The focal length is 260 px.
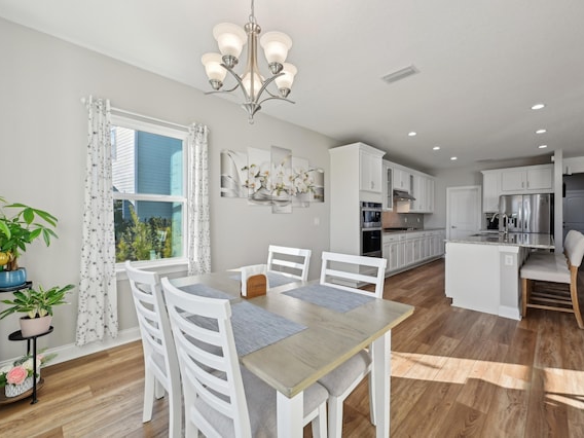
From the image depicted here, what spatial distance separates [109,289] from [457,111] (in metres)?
4.49

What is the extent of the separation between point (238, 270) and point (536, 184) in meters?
6.84

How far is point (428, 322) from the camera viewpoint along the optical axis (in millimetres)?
2984

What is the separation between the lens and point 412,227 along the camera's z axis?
7.34m

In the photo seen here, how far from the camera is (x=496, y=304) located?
3165 mm

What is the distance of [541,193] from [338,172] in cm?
461

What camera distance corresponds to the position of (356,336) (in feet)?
3.47

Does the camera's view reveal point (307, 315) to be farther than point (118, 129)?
No

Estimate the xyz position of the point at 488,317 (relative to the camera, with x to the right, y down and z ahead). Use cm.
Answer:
(238, 118, 310)

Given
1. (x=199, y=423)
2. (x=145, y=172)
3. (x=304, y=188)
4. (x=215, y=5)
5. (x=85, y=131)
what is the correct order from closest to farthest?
(x=199, y=423), (x=215, y=5), (x=85, y=131), (x=145, y=172), (x=304, y=188)

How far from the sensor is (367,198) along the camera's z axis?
4.62 m

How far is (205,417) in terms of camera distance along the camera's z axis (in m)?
1.06

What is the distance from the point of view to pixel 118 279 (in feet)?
8.38

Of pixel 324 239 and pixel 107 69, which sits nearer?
pixel 107 69

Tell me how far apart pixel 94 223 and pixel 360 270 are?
3713 mm

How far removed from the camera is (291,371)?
84 centimetres

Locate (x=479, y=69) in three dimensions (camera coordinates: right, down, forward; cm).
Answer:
(180, -143, 247)

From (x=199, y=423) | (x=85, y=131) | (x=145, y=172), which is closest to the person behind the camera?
(x=199, y=423)

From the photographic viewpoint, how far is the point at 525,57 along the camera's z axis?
2248mm

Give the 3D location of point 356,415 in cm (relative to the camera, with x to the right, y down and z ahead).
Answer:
(40, 120, 160)

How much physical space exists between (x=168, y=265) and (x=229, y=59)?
7.09 feet

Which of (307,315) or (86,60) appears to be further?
(86,60)

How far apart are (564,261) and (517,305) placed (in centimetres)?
126
